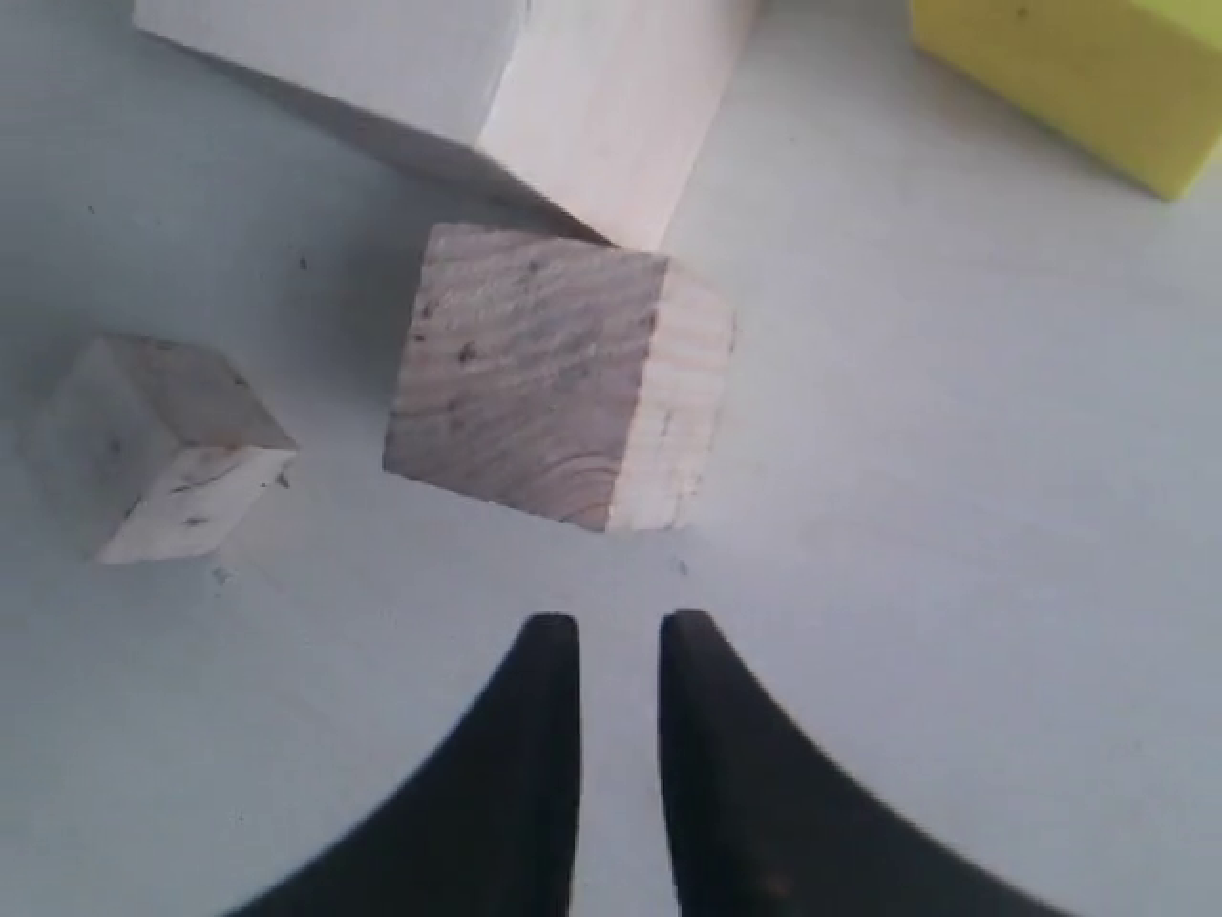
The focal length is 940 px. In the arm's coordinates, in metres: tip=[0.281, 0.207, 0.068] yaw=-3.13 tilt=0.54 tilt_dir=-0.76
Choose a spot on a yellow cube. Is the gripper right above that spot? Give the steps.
Yellow cube: pixel (1121, 75)
Where the gripper would land: (769, 583)
Error right in the picture ≈ 0.061 m
Error up in the picture ≈ 0.087 m
Picture right, in the arm's axes = (cos(yaw), sin(yaw)) = (cos(-3.13), sin(-3.13)) = (-1.000, -0.012)
Picture up, in the arm's axes = (-sin(yaw), cos(yaw)) = (0.012, -1.000)
Move = error right × picture right + error up × picture up = 0.061 × (-1.000, -0.012) + 0.087 × (0.012, -1.000) = (-0.060, -0.088) m
New position = tip + move = (0.281, 0.207) + (-0.060, -0.088) = (0.221, 0.119) m
Length of the move = √((-0.060)² + (-0.088)²) = 0.107 m
Lined up (within 0.02 m)? 0.107 ≥ 0.02, so no
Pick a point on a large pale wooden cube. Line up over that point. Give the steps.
Large pale wooden cube: pixel (569, 104)
Where the gripper would land: (769, 583)
Error right in the picture ≈ -0.022 m
Error up in the picture ≈ 0.086 m
Picture right, in the arm's axes = (cos(yaw), sin(yaw)) = (cos(-3.13), sin(-3.13)) = (-1.000, -0.012)
Picture up, in the arm's axes = (-sin(yaw), cos(yaw)) = (0.012, -1.000)
Move = error right × picture right + error up × picture up = -0.022 × (-1.000, -0.012) + 0.086 × (0.012, -1.000) = (0.023, -0.086) m
New position = tip + move = (0.281, 0.207) + (0.023, -0.086) = (0.304, 0.121) m
Length of the move = √(0.023² + (-0.086)²) = 0.089 m
Lined up to begin with (within 0.02 m)? 0.089 ≥ 0.02, so no
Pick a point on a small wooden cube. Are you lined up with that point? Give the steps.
Small wooden cube: pixel (155, 447)
Where the gripper would land: (769, 583)
Error right in the picture ≈ -0.132 m
Error up in the picture ≈ 0.027 m
Picture right, in the arm's axes = (cos(yaw), sin(yaw)) = (cos(-3.13), sin(-3.13)) = (-1.000, -0.012)
Picture up, in the arm's axes = (-sin(yaw), cos(yaw)) = (0.012, -1.000)
Move = error right × picture right + error up × picture up = -0.132 × (-1.000, -0.012) + 0.027 × (0.012, -1.000) = (0.132, -0.025) m
New position = tip + move = (0.281, 0.207) + (0.132, -0.025) = (0.413, 0.182) m
Length of the move = √(0.132² + (-0.025)²) = 0.134 m
Lined up (within 0.02 m)? 0.134 ≥ 0.02, so no
